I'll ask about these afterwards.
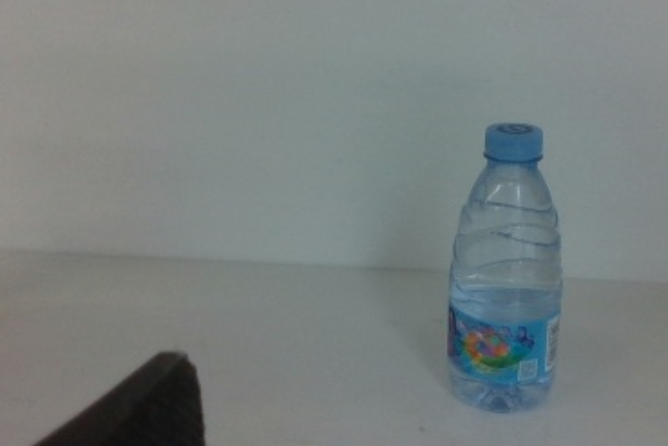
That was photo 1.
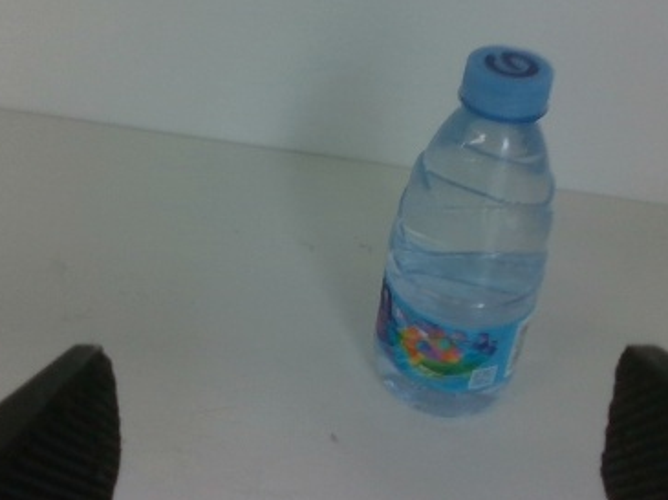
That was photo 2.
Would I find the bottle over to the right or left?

Right

